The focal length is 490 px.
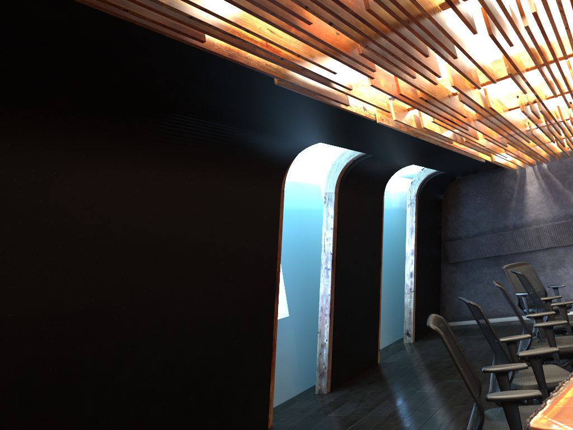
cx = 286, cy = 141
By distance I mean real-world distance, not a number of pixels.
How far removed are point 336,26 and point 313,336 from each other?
6.15m

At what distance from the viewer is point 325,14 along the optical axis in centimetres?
263

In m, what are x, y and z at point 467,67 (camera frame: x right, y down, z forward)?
(1.48, -0.60, 4.00)

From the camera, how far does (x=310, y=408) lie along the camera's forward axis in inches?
242

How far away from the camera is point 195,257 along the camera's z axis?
4707 mm

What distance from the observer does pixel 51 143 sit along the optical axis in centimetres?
350

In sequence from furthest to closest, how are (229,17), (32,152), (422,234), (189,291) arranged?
1. (422,234)
2. (189,291)
3. (32,152)
4. (229,17)

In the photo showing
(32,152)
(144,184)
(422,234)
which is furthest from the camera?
(422,234)

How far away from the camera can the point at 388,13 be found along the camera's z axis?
283 centimetres

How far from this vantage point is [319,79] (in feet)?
11.4

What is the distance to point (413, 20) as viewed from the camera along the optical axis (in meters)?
2.78

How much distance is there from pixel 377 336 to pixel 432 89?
525 centimetres

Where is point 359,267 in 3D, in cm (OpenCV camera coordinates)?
(113, 194, 757)

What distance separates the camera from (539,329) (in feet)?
17.1

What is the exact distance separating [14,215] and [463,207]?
9.45m

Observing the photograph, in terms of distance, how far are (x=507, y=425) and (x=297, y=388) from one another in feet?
15.1

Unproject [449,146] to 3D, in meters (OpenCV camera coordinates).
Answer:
(2.23, 0.07, 6.70)

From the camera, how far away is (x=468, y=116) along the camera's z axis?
5.56 m

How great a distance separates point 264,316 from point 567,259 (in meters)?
6.97

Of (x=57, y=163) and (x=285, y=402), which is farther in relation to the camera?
(x=285, y=402)

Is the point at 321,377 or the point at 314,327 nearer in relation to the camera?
the point at 321,377

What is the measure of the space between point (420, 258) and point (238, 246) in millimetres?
5709
